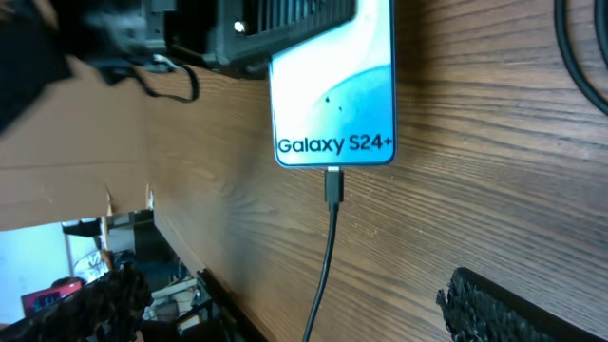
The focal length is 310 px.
Measure how far the phone located at x=332, y=74 sits above or below the gripper's centerline in the wrist view. Tell me briefly.
47mm up relative to the gripper axis.
Please say whether the phone located at x=332, y=74 lies to the right of the robot's hand.
yes
Depth to the phone located at x=332, y=74, please. Tell me briefly.
Close to 177mm.
